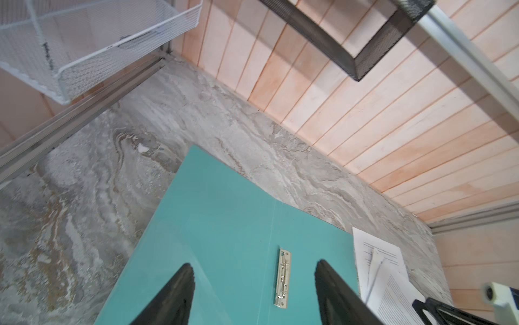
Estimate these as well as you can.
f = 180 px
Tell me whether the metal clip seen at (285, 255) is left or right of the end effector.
right
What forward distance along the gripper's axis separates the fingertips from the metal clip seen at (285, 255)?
approximately 0.211 metres
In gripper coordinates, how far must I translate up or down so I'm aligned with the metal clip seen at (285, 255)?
down by 0.250 metres
